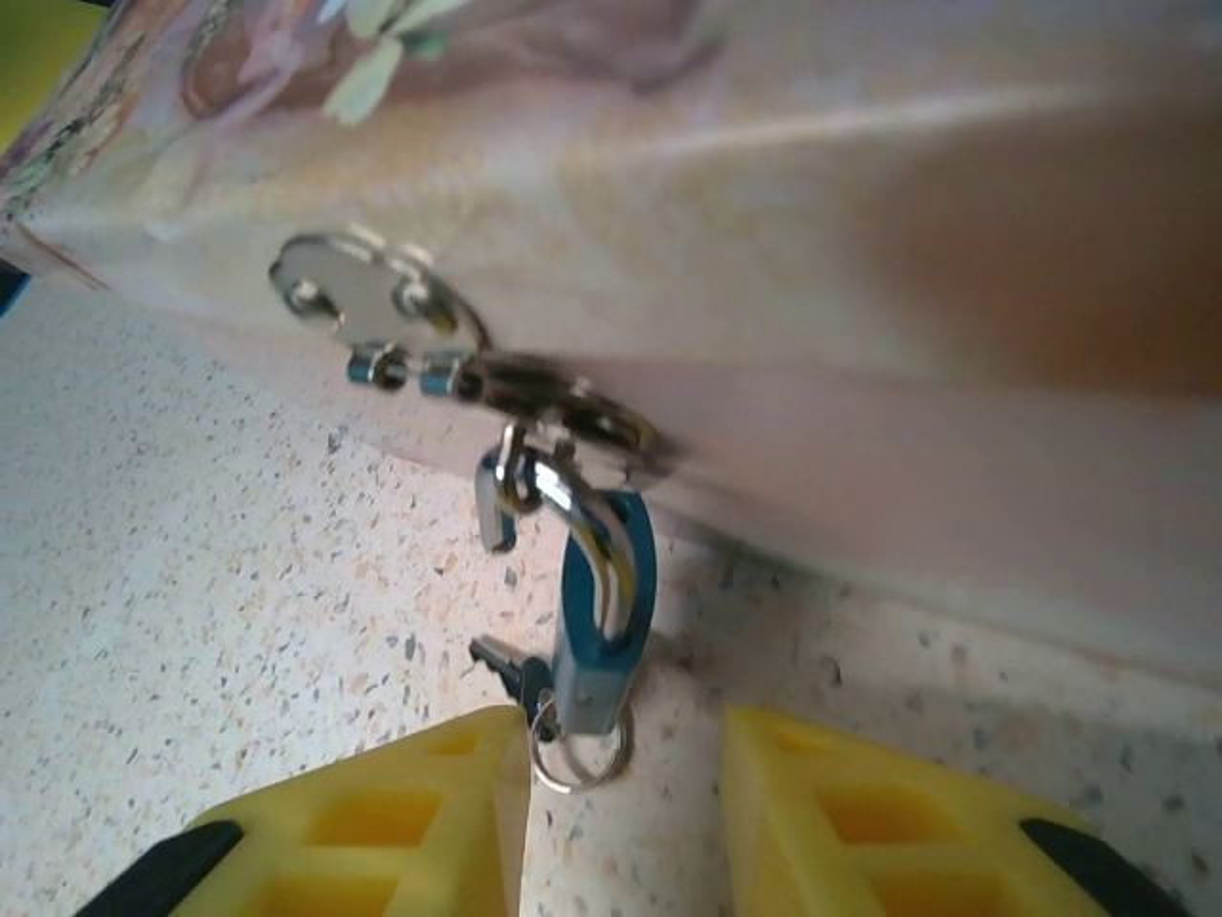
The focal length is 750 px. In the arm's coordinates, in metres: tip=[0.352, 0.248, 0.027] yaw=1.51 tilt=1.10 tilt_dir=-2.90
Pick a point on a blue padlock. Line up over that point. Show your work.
Blue padlock: pixel (592, 667)
Where the gripper would land: (692, 766)
Gap right in the image: about 0.002 m
Gap up in the image: about 0.007 m
Image right, in the arm's axes = (cos(yaw), sin(yaw)) = (cos(1.51), sin(1.51)) = (0.061, 0.998)
Image up, in the arm's axes = (-sin(yaw), cos(yaw)) = (-0.998, 0.061)
Move = gap right * image right + gap up * image up = 0.002 * (0.061, 0.998) + 0.007 * (-0.998, 0.061) = (-0.007, 0.002) m
Goal = tip + move = (0.352, 0.248) + (-0.007, 0.002) = (0.345, 0.250) m
Distance to move = sqrt((-0.007)^2 + 0.002^2) = 0.007 m
Lined up before moving (within 0.02 m)? 0.007 < 0.02, so yes
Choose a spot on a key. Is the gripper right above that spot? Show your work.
Key: pixel (524, 673)
Where the gripper would land: (692, 766)
Gap right in the image: about -0.029 m
Gap up in the image: about 0.017 m
Image right, in the arm's axes = (cos(yaw), sin(yaw)) = (cos(1.51), sin(1.51)) = (0.061, 0.998)
Image up, in the arm's axes = (-sin(yaw), cos(yaw)) = (-0.998, 0.061)
Move = gap right * image right + gap up * image up = -0.029 * (0.061, 0.998) + 0.017 * (-0.998, 0.061) = (-0.019, -0.028) m
Goal = tip + move = (0.352, 0.248) + (-0.019, -0.028) = (0.333, 0.220) m
Distance to move = sqrt((-0.019)^2 + (-0.028)^2) = 0.034 m
Lined up (within 0.02 m)? 0.034 >= 0.02, so no
